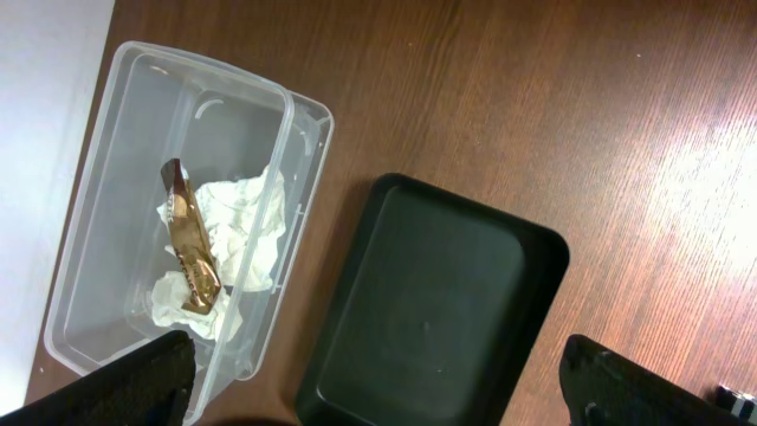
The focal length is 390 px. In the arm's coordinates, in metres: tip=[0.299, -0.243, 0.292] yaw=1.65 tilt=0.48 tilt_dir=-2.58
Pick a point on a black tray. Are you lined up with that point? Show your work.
Black tray: at (455, 266)
Going straight down, the gripper lands at: (444, 244)
Offset right in the picture: about 0.011 m
Offset up in the picture: about -0.022 m
Picture right, in the arm's axes = (cos(yaw), sin(yaw)) = (cos(1.65), sin(1.65)) = (-0.079, 0.997)
Picture up, in the arm's axes = (-sin(yaw), cos(yaw)) = (-0.997, -0.079)
Move = offset right * picture right + offset up * picture up = 0.011 * (-0.079, 0.997) + (-0.022) * (-0.997, -0.079) = (0.021, 0.013) m
Goal = tip + move = (0.299, -0.243) + (0.021, 0.013) = (0.320, -0.230) m
Distance to move = sqrt(0.021^2 + 0.013^2) = 0.025 m
Lined up (within 0.02 m)? 0.025 >= 0.02, so no
